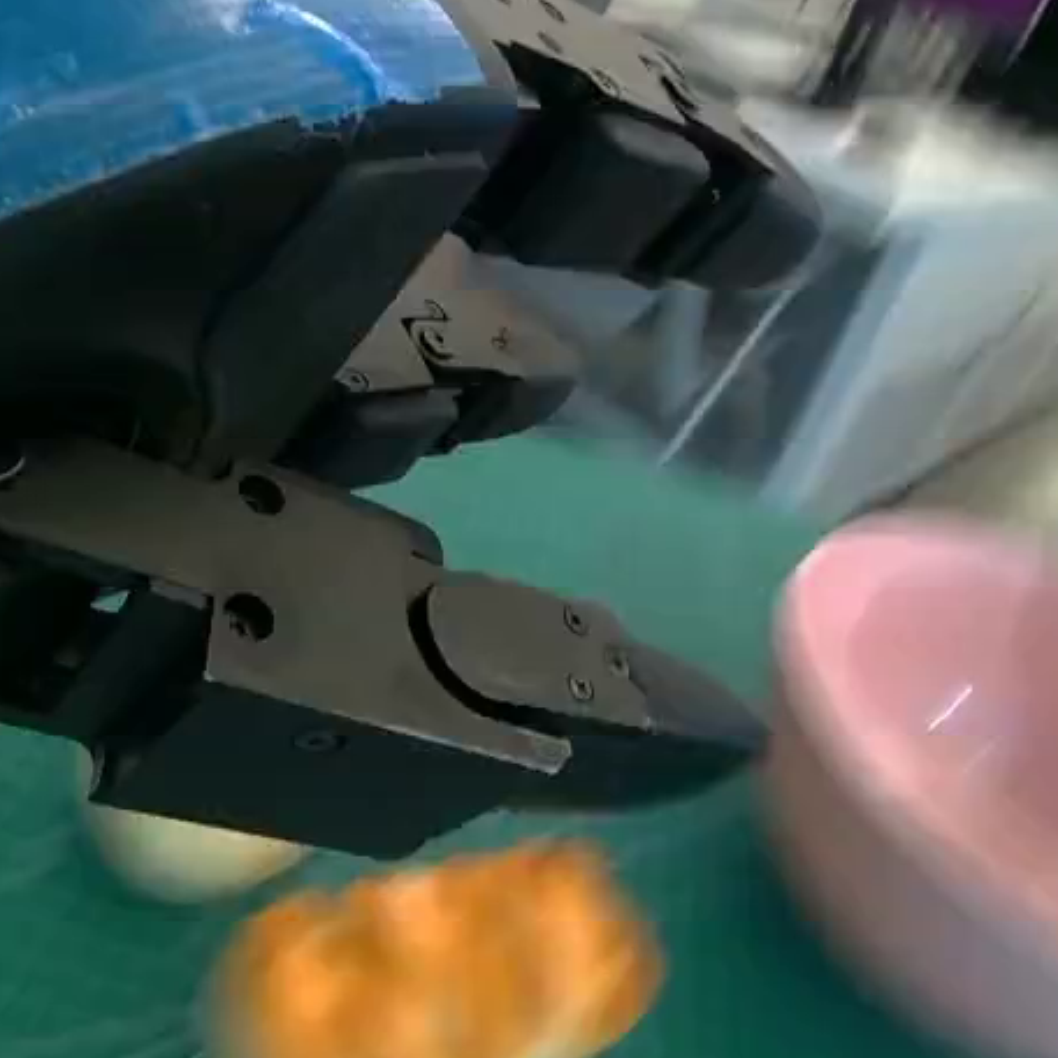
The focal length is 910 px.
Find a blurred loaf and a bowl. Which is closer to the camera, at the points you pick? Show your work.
Blurred loaf: at (441, 966), depth ≈ 22.5 cm
Bowl: at (996, 769), depth ≈ 34.5 cm
Comparison: 22.5 < 34.5
Answer: blurred loaf
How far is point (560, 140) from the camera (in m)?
0.10
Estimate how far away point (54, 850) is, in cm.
26.5
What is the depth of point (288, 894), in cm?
27.1
